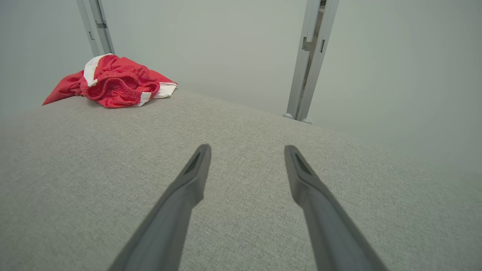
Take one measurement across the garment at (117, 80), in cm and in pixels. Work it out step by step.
Physical size ~ 29.8 cm
Edge pixels: (63, 78), (176, 83)
Apparent size = sqrt((176 - 63)**2 + (83 - 78)**2) = 113 px
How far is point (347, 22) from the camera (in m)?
0.500
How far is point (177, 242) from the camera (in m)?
0.065
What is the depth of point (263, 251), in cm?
17.0
